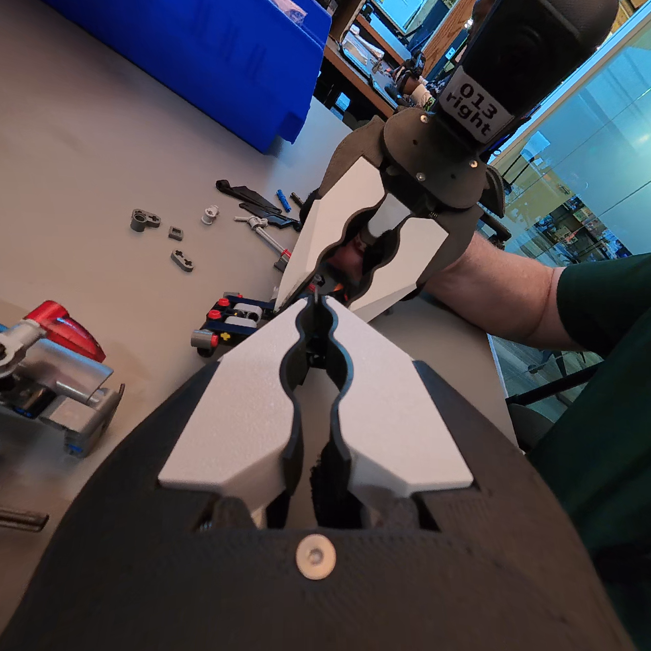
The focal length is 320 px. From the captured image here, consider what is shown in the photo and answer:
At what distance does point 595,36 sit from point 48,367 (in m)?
0.23

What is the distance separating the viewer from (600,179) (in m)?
3.24

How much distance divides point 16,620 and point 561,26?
225 mm

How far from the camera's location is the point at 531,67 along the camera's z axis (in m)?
0.15

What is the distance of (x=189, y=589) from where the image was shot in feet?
0.15

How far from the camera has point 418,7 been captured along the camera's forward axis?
5.03 meters

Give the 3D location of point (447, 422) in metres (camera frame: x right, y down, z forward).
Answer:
(0.028, 0.023, 0.076)

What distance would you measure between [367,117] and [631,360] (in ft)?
5.55

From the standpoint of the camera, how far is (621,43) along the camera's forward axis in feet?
9.77

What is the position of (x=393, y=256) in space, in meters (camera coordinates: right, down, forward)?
(0.036, -0.037, 0.179)

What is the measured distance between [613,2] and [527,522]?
0.18 meters

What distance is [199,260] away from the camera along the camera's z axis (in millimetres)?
205

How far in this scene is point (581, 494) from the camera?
271mm

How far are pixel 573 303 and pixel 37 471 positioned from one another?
47.0 cm

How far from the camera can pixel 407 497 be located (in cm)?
6.2

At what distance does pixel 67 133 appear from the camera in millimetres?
197

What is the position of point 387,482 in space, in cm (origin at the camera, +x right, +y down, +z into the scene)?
(1.2, 3.1, 6.4)

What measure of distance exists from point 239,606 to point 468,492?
0.04m
